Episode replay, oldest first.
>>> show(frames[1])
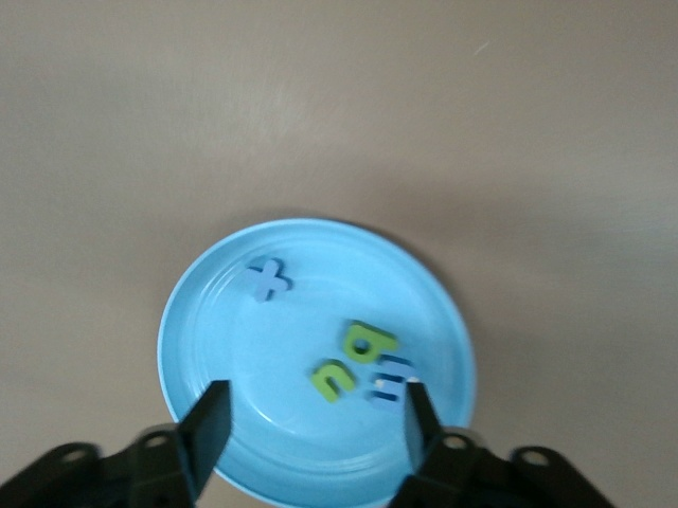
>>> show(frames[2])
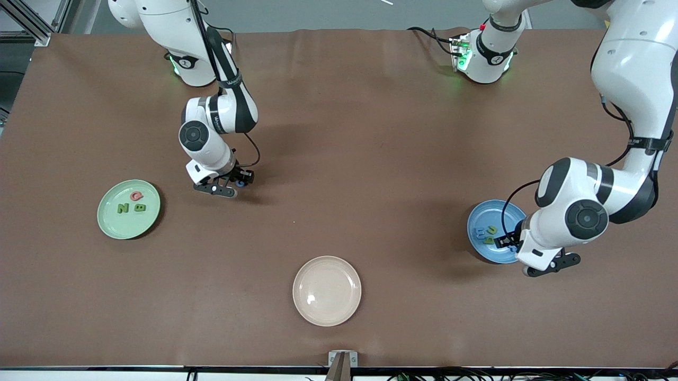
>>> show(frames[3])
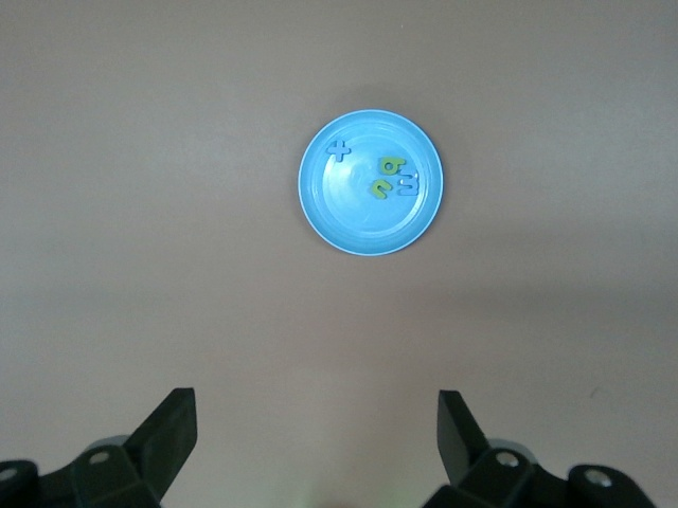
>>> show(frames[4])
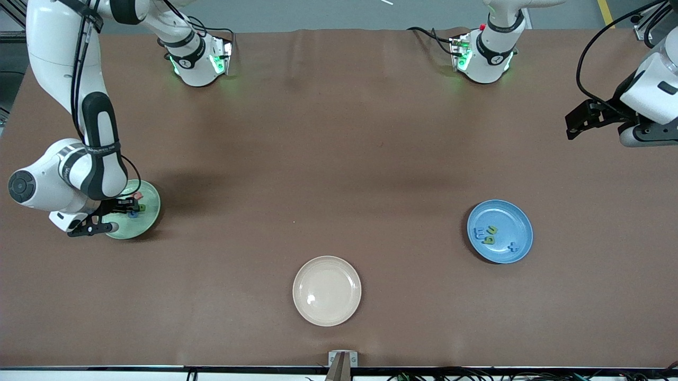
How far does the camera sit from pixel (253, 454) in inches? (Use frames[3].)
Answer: roughly 26.9 inches
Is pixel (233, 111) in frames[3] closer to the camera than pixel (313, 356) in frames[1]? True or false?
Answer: false
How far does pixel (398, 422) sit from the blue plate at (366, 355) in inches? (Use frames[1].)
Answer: roughly 2.2 inches
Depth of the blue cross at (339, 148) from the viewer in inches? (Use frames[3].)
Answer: roughly 22.7 inches
